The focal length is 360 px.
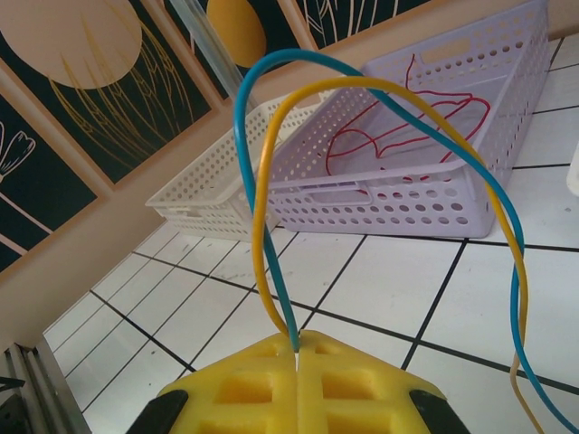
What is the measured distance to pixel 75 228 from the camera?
70.3 centimetres

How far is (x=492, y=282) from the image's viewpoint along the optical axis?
25.3 cm

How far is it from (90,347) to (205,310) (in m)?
0.20

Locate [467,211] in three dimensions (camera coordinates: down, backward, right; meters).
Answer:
(-0.007, -0.271, 0.136)

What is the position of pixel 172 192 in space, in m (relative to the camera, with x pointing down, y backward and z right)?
(-0.050, -0.627, -0.205)

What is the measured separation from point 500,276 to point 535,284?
22 mm

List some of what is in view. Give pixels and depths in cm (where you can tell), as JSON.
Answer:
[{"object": "blue cable", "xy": [238, 127]}, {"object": "purple basket", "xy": [434, 194], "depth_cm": 27.6}, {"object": "yellow cable", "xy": [258, 199]}, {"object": "red cable", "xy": [391, 146]}]

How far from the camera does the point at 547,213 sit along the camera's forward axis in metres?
0.27

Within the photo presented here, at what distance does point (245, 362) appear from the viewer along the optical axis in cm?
7.4

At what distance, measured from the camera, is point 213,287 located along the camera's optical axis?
441mm

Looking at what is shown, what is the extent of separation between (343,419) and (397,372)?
0.66 inches

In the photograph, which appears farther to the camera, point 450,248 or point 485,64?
point 485,64

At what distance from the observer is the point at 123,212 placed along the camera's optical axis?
762mm

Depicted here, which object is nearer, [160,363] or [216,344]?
[216,344]

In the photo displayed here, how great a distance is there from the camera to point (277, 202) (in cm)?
40.9

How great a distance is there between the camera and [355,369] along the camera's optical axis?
0.07 meters

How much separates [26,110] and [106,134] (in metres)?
0.14
